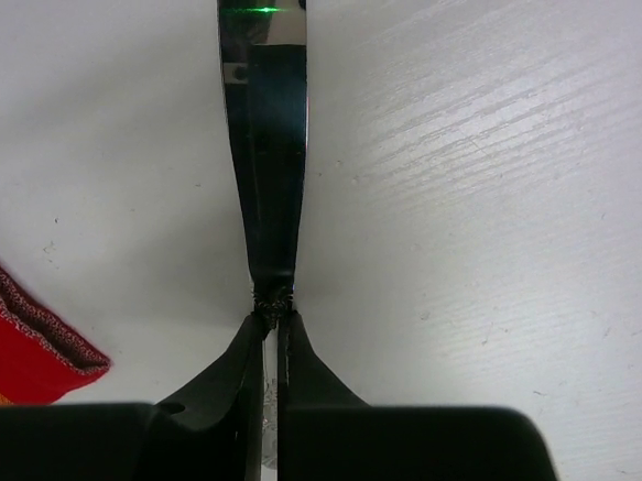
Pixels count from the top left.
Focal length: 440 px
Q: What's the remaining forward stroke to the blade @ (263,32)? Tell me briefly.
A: Approx. 2.0 centimetres.
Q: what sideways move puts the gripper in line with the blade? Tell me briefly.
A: It's 0.1 centimetres left.
